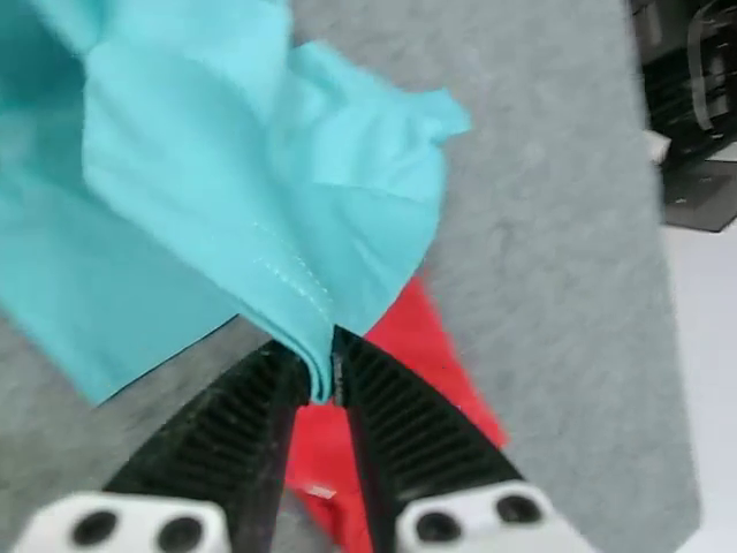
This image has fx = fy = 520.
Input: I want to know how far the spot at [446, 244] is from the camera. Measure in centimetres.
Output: approximately 35.3 cm
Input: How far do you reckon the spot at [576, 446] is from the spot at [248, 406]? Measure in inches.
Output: approximately 16.7 in
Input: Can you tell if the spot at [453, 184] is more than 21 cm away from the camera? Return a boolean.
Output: true
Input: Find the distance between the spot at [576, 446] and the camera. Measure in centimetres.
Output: approximately 45.0 cm
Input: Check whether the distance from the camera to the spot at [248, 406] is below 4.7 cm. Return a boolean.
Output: false
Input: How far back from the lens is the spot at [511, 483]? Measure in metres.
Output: approximately 0.081 m
